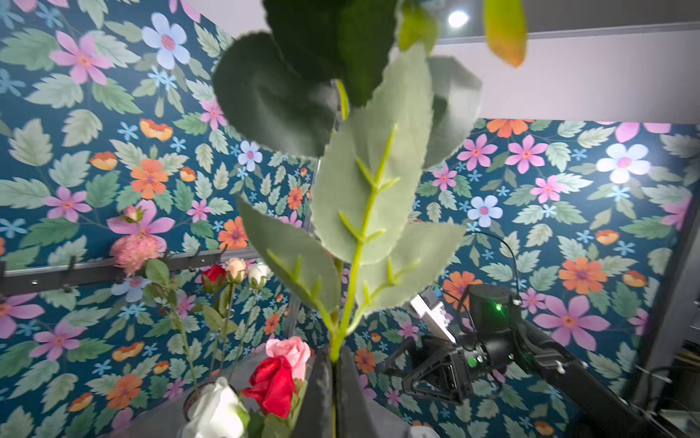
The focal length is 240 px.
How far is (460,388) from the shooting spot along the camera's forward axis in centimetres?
34.8

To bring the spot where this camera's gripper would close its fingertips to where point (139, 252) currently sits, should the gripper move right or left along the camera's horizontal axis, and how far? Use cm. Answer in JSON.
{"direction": "left", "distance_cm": 36.6}

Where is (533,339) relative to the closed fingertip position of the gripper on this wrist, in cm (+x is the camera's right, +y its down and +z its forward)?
(32.1, 13.2, 30.4)

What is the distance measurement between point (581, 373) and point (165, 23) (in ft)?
3.21

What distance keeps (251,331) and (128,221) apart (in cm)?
59.3

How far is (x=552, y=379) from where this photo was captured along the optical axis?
15.47 inches

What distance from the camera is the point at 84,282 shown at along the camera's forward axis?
0.49 metres

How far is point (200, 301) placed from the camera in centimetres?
73.4

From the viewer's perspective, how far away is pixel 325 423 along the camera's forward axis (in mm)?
59

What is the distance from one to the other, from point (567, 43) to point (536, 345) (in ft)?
2.55

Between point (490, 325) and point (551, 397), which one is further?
point (551, 397)

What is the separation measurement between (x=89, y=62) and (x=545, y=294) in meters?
1.14

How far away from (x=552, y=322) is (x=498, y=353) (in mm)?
428

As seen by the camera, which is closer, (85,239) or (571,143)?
(85,239)

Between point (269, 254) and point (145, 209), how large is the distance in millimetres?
628

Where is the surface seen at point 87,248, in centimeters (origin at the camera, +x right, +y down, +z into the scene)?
(-50.2, 5.2, 48.7)

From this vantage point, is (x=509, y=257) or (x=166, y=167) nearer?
(x=166, y=167)

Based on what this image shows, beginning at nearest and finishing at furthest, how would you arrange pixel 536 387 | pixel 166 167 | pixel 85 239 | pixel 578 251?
pixel 85 239, pixel 166 167, pixel 578 251, pixel 536 387

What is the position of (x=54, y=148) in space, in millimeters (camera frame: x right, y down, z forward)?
(-490, -118, 420)

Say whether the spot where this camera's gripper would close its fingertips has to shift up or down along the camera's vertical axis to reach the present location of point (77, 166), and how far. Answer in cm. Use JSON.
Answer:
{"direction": "up", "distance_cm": 14.5}

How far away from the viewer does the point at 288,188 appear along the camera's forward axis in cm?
93.7

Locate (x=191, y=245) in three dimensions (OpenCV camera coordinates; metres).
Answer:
(-0.399, 0.062, 0.666)

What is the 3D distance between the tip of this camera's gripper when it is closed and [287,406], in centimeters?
22.2

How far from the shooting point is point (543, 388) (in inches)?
26.46

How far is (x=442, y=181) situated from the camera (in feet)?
2.62

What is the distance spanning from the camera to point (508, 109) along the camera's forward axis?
73.5 cm

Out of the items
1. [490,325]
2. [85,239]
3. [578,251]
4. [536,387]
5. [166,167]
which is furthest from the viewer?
[536,387]
